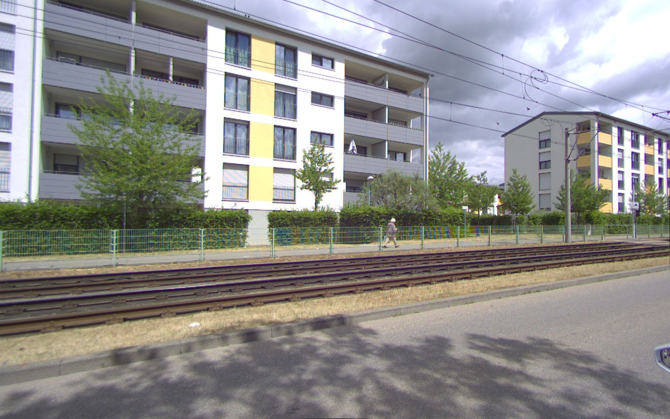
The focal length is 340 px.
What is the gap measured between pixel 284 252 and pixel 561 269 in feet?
29.4

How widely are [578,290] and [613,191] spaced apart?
1890 inches

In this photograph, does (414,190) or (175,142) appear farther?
(414,190)

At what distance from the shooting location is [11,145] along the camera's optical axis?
644 inches

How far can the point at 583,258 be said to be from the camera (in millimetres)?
12577

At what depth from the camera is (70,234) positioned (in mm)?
14018

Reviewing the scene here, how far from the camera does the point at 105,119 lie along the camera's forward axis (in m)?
15.2

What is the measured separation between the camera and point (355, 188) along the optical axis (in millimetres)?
28963

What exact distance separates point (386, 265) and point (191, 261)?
6388mm

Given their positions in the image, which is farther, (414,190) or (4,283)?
(414,190)

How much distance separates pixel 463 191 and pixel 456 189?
1.38 metres

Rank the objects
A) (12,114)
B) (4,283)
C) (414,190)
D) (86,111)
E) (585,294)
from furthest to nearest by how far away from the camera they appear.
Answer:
(414,190) → (12,114) → (86,111) → (4,283) → (585,294)

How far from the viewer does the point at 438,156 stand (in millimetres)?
34474

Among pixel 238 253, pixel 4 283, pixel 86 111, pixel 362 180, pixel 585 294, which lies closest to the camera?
pixel 585 294

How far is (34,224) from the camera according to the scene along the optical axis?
13.5 meters

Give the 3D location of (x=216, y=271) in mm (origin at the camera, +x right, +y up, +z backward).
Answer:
(-3197, -1500, -9036)

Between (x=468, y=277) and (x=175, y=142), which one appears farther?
(x=175, y=142)

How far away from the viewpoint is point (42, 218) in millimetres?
13478

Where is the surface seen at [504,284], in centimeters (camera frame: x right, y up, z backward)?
(345, -143, -709)

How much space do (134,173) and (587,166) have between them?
4747cm

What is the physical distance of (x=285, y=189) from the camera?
2345 cm

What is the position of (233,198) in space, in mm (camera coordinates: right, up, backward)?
(-6512, 830, -21531)

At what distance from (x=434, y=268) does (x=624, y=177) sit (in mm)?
48945
